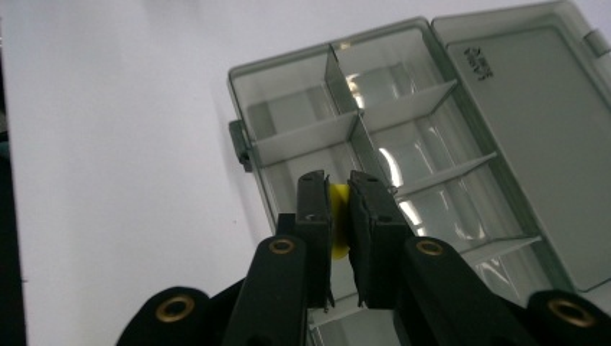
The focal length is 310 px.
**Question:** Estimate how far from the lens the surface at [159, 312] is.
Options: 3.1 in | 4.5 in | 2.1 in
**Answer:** 2.1 in

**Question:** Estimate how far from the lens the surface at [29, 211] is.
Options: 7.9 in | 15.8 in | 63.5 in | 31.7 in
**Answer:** 7.9 in

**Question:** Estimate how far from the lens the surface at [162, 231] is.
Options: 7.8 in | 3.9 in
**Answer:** 7.8 in

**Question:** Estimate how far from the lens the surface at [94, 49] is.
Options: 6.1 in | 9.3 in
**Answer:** 9.3 in

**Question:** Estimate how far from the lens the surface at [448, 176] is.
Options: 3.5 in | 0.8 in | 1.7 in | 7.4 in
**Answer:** 7.4 in

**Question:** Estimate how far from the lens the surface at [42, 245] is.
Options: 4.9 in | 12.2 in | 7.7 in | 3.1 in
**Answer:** 7.7 in

